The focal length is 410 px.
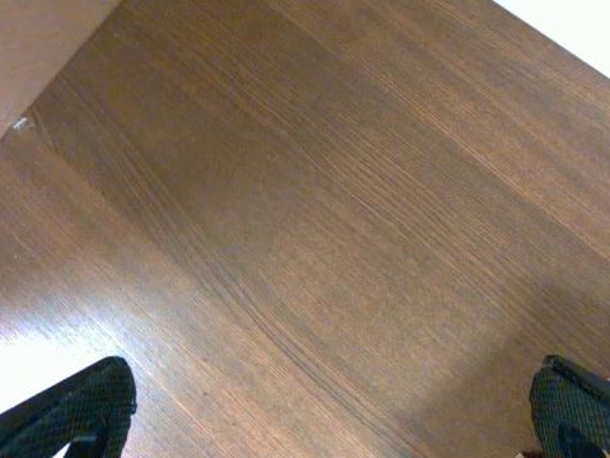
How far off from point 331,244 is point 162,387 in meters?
0.221

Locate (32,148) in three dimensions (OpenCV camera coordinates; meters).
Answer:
(-0.307, -0.091, 0.492)

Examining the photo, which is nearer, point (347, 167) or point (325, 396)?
point (325, 396)

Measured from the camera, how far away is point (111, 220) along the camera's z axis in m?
0.461

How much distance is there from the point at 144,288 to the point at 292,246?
16.2cm

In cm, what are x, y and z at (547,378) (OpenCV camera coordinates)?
(5.3, 3.3, 8.5)

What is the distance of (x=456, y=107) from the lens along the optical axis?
1.348ft

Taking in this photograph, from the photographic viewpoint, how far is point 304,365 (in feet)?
1.319

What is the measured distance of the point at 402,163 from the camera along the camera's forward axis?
41.3 cm

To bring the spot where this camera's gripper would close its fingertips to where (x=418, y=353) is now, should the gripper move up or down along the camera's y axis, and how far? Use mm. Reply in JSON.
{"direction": "down", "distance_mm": 84}

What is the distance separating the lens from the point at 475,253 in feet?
1.270

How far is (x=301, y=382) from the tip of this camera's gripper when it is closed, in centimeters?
32.6

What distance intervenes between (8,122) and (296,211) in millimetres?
351

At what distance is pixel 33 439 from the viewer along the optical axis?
68 millimetres

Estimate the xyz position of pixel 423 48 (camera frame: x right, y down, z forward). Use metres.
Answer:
(0.126, -0.190, 0.426)

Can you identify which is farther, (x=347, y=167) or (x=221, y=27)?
(x=221, y=27)

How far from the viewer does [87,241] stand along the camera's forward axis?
0.463 metres

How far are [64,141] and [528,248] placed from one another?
50.9 centimetres

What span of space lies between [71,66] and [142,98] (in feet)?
0.329

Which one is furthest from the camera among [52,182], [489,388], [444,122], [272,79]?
[52,182]

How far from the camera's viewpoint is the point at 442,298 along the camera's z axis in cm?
38.7

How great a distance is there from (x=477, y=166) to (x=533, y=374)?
205 millimetres

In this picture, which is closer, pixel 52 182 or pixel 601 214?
pixel 601 214

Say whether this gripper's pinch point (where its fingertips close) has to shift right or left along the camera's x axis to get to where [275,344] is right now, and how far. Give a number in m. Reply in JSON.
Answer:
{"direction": "left", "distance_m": 0.036}

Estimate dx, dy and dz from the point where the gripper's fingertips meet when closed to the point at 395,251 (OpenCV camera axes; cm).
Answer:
(8.3, -1.2, 30.7)

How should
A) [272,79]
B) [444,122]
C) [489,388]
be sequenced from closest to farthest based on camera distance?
1. [489,388]
2. [444,122]
3. [272,79]

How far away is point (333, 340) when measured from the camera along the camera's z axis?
0.401m
